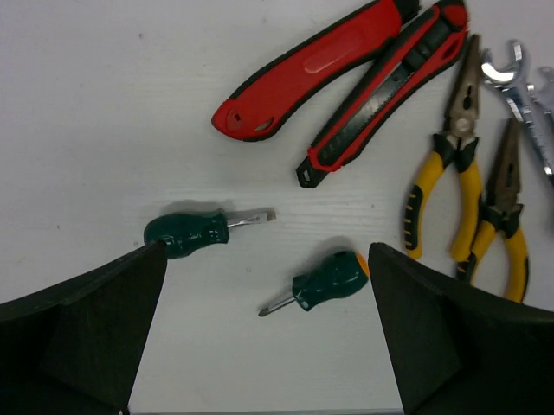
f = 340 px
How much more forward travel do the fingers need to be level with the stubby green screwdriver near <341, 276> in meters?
Approx. 0.038 meters.
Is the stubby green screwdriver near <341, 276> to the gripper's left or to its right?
Right.
